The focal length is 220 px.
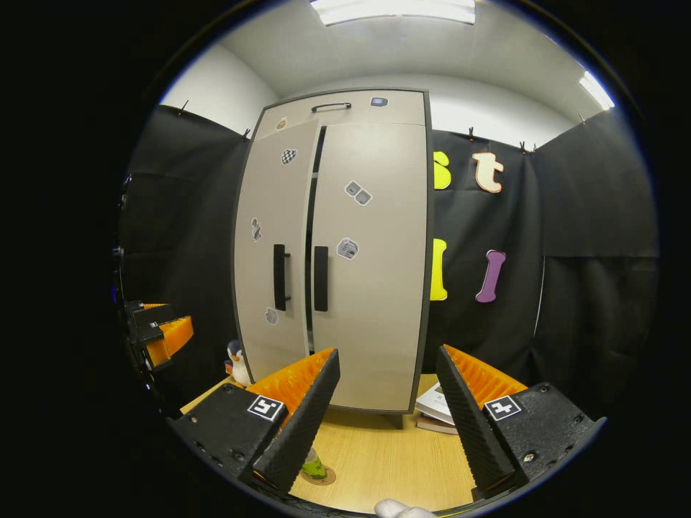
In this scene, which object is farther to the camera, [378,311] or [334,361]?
[378,311]

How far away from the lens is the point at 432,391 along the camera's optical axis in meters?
0.505

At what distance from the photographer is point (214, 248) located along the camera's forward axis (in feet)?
3.298

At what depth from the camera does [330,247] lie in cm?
42.8

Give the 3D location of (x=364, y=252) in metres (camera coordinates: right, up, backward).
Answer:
(0.036, 0.015, -0.416)

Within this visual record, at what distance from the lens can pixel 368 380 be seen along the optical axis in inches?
16.32

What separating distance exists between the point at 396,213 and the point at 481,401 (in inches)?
15.24

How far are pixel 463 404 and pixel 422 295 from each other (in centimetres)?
34.2

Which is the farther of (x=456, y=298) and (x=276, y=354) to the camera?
(x=456, y=298)

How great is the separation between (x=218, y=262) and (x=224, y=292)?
0.616 feet

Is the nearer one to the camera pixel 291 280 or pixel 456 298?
pixel 291 280

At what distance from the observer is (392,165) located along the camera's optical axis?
40.6 centimetres

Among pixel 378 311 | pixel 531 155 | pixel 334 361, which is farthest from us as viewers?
pixel 531 155

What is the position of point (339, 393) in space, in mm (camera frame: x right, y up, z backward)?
(-32, -366, -430)

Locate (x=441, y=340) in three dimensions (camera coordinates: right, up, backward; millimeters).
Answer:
(466, -460, -937)

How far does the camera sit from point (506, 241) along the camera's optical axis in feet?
2.843

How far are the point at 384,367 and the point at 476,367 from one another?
0.367 metres

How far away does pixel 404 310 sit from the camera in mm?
403

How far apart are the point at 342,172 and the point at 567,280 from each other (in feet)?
3.844

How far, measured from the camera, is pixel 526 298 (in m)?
0.838

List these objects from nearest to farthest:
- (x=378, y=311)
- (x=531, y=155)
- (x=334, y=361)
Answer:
(x=334, y=361), (x=378, y=311), (x=531, y=155)

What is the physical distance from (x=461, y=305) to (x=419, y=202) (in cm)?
76.0

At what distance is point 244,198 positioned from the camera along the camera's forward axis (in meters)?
0.497
